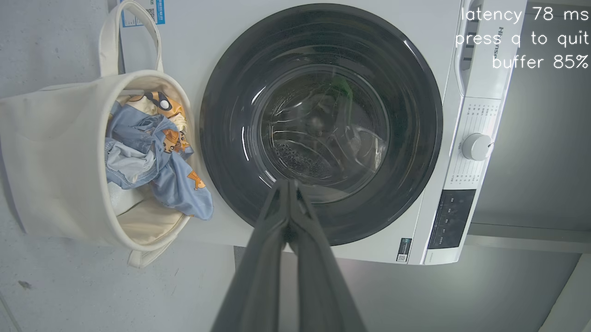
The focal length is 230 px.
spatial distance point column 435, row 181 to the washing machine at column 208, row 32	0.594 metres
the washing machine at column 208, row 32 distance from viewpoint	0.455 metres
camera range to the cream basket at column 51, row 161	0.299 metres
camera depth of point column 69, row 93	0.291 metres
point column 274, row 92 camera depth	0.494 metres
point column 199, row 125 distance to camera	0.481 metres
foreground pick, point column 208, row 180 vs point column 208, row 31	point column 208, row 31
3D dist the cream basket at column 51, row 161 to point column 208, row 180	0.291 metres
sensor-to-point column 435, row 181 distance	0.511 metres
